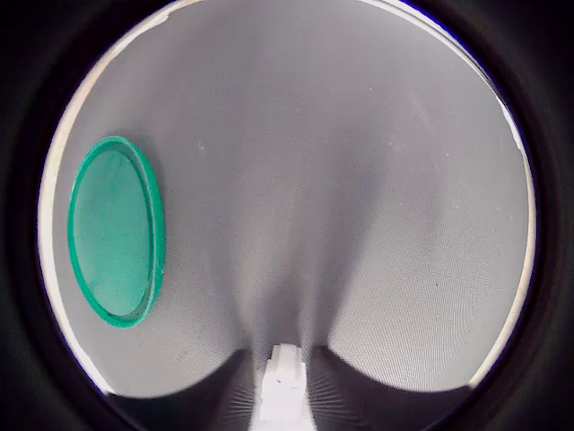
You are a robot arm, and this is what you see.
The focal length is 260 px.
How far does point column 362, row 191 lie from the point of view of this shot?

Roughly 3 inches from the viewpoint.

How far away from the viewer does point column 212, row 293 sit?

The depth is 3 inches.

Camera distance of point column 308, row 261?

About 3 inches from the camera.

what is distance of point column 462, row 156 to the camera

3 inches.

